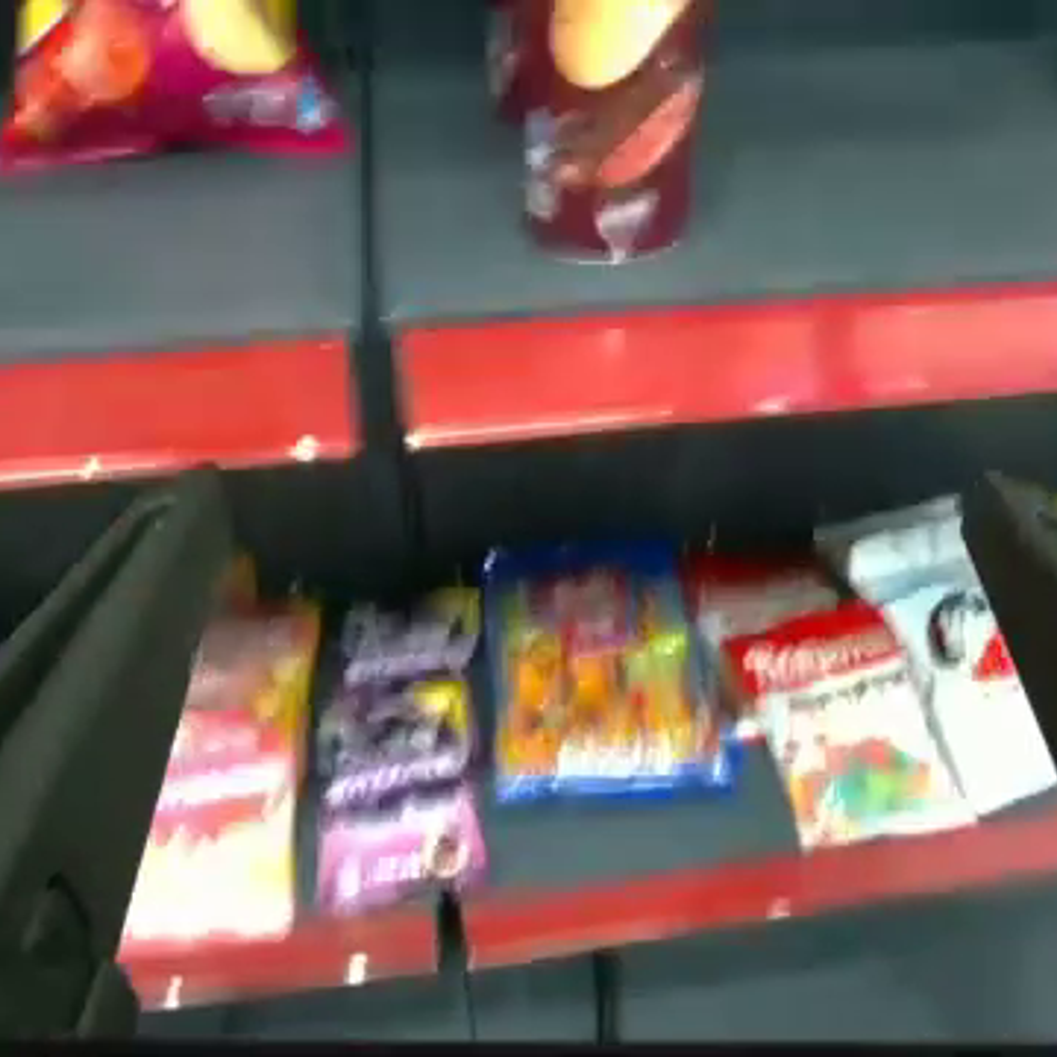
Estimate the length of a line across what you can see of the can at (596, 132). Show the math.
True span ≈ 6.1 cm
Endpoints: (524, 132), (691, 132)
Apparent span = 691 - 524 = 167 px
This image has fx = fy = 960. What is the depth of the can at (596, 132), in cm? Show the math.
Depth = focal length · true span / apparent span = 960 · 6.1 / 167 = 35.1 cm
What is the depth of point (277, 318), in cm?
32.9
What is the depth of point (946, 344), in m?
0.353
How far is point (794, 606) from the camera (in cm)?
75.6
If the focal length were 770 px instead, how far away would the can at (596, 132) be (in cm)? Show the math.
Depth = focal length · true span / apparent span = 770 · 6.1 / 167 = 28.1 cm
